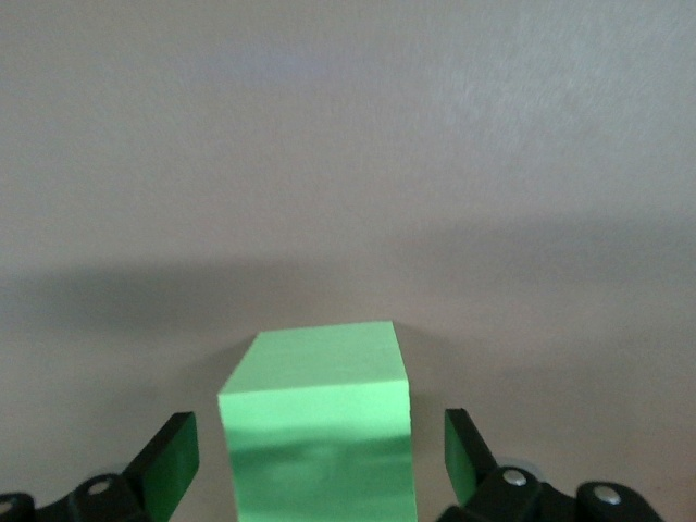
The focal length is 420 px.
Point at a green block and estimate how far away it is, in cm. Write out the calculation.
Position in the image: (315, 410)
Opposite edges: (225, 432), (409, 420)
Size in pixels = √((409 - 225)² + (432 - 420)²) = 184 px
True size ≈ 5.7 cm
Distance = focal length × true size / size in pixels = 420 × 5.7 / 184 = 13.0 cm
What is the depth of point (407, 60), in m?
0.169
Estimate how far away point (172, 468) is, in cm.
12.7
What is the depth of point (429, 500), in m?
0.204
